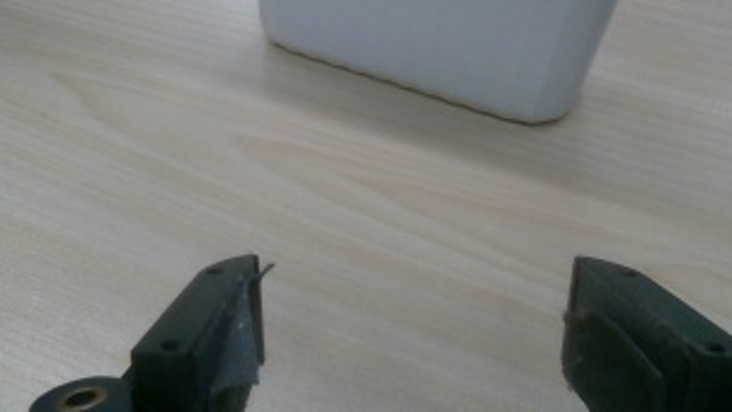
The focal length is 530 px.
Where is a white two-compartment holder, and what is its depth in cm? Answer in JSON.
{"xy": [481, 32], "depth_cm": 19.5}
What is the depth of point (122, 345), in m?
0.136
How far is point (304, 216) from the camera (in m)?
0.172
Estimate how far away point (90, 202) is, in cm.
17.0
